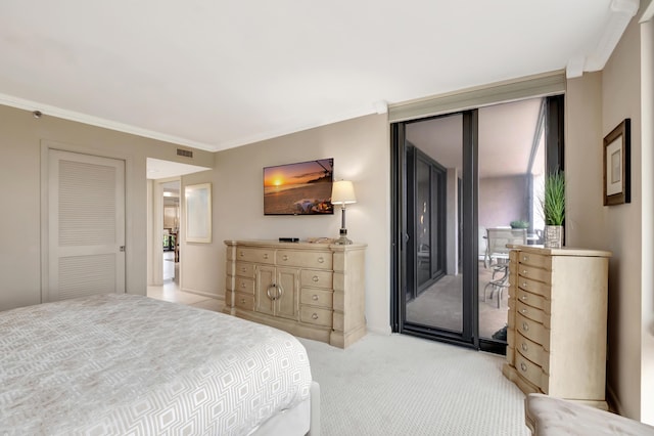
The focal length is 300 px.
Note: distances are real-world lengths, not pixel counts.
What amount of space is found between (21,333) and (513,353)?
127 inches

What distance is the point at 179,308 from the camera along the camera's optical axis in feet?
6.58

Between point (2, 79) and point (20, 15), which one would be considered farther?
point (2, 79)

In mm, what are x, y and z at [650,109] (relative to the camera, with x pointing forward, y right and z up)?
(1658, 1788, 602)

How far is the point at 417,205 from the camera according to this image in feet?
12.6

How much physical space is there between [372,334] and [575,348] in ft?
6.04

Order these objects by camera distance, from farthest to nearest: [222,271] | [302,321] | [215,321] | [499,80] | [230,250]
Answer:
[222,271] > [230,250] > [302,321] > [499,80] > [215,321]

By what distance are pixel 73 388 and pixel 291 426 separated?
0.88 metres

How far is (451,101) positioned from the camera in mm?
3023

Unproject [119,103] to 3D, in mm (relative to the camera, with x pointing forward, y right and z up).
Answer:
(3271, -2268, 1243)

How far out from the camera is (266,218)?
440cm

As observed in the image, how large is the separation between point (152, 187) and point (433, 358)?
6.01 meters

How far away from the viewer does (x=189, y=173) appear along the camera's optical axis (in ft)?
17.9

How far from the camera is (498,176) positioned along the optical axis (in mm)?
3045

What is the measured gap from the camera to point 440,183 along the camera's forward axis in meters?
4.33

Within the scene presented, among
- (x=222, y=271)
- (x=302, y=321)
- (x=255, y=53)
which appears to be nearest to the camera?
(x=255, y=53)

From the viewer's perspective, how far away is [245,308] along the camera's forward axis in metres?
3.86

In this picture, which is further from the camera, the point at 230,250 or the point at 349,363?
the point at 230,250

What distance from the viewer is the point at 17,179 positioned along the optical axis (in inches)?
125

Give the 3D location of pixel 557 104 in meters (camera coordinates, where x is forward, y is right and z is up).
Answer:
(2.66, 2.04, 1.00)

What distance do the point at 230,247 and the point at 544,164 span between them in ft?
12.0

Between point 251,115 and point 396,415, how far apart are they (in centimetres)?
335

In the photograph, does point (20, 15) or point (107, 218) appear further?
point (107, 218)
